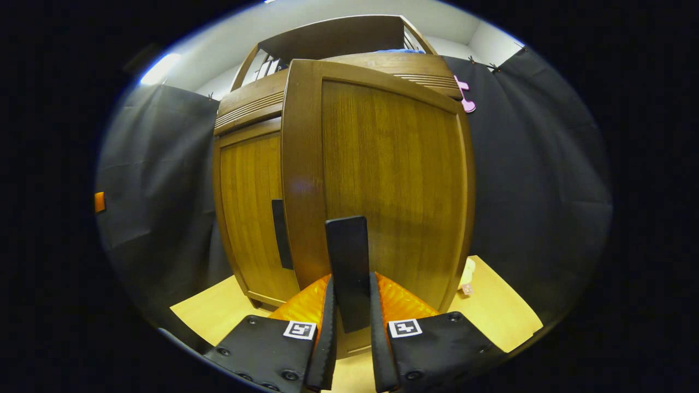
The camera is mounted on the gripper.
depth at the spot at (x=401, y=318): 76 millimetres
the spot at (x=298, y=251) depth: 150 millimetres
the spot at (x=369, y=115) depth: 163 millimetres
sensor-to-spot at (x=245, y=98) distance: 300 millimetres
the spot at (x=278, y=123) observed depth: 291 millimetres
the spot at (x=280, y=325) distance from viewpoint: 63 millimetres
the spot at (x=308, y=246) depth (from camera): 153 millimetres
